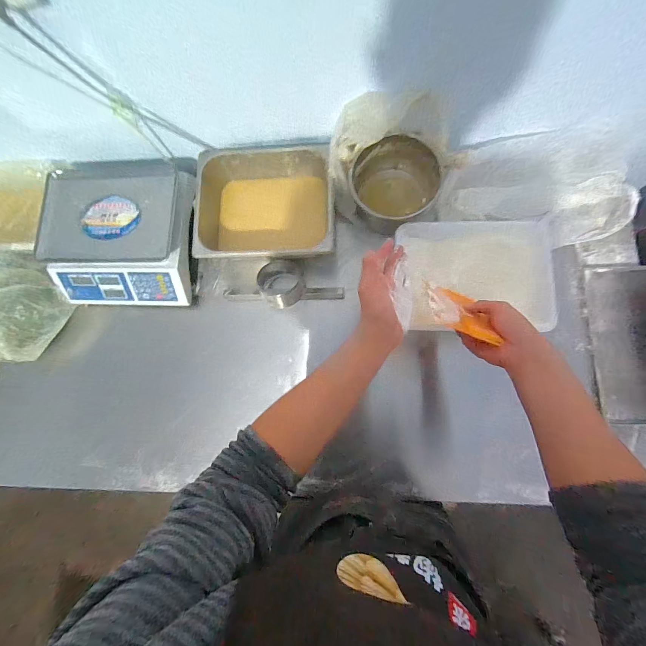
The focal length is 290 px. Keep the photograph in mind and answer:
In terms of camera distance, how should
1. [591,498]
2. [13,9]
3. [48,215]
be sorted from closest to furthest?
1. [591,498]
2. [13,9]
3. [48,215]

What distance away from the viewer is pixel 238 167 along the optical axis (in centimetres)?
71.7

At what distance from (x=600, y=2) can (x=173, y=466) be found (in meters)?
1.375

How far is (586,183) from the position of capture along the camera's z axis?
0.669 metres

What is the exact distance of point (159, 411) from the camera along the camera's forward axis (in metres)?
0.749

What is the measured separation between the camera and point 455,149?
0.674 m

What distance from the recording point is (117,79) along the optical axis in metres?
0.545

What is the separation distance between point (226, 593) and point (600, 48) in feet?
3.558

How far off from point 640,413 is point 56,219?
4.584 ft

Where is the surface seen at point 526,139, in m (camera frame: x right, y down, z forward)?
(0.466, -0.421, 0.661)

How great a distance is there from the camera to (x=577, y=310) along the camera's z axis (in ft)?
2.186

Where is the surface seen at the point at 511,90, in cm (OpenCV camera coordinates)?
(39.8, -49.1, 60.8)

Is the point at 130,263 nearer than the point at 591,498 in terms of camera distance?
No

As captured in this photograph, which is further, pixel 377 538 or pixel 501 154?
pixel 501 154

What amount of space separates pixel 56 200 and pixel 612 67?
4.132 feet

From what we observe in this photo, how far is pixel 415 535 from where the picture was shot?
1.436 feet

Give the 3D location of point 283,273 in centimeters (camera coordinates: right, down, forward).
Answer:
(-9.9, -12.3, 71.3)

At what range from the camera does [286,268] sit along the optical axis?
0.711 metres

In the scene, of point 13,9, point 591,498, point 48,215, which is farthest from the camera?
point 48,215

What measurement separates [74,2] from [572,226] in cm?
104.4

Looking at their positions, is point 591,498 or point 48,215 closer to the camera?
point 591,498

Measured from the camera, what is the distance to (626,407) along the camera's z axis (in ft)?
2.131
